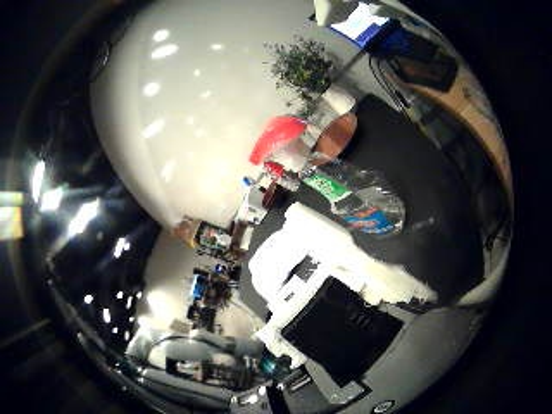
- does the camera sit more than 0.5 m from point (273, 197)
Write 1 for yes and 0 for no.
= 1
- What's the distance from my viewpoint to point (311, 188)? [m] Number only.
= 0.54
- what is distance of point (197, 214) to the camera
[m] Number only.
= 2.20
- Guess how far point (168, 294) is from the lens. [m] Number only.
= 3.58
